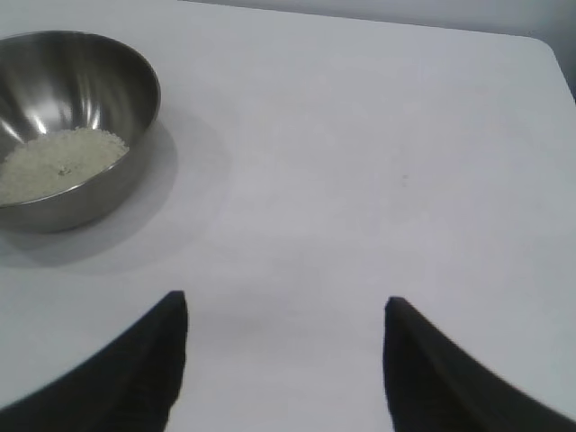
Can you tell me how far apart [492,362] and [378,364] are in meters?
0.084

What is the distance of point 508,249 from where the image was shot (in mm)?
402

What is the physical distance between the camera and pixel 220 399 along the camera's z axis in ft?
1.036

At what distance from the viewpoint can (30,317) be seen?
1.142 ft

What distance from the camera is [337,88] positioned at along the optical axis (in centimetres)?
54.0

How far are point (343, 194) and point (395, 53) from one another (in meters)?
0.254

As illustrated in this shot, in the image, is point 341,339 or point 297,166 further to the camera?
point 297,166

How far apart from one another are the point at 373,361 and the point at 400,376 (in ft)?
0.795

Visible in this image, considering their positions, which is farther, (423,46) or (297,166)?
(423,46)

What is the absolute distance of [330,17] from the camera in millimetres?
641

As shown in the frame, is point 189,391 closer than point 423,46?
Yes

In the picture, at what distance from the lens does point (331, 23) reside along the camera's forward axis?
632 mm

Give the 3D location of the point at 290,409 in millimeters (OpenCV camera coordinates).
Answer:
(0, 137, 313)

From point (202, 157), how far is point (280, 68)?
0.172 metres

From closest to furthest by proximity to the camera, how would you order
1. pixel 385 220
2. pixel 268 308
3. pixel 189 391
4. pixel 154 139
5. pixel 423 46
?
pixel 189 391, pixel 268 308, pixel 385 220, pixel 154 139, pixel 423 46

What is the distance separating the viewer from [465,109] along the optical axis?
522mm

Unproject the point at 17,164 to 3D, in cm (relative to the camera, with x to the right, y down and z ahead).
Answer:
(-25.6, -3.9, 43.6)

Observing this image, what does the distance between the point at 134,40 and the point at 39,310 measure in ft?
1.224

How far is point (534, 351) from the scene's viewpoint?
345 mm

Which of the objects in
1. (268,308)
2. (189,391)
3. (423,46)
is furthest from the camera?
(423,46)

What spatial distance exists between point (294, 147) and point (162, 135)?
0.138 metres

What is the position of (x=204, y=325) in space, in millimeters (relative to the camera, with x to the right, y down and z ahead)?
(-65, 90, 349)

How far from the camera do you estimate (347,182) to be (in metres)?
0.446
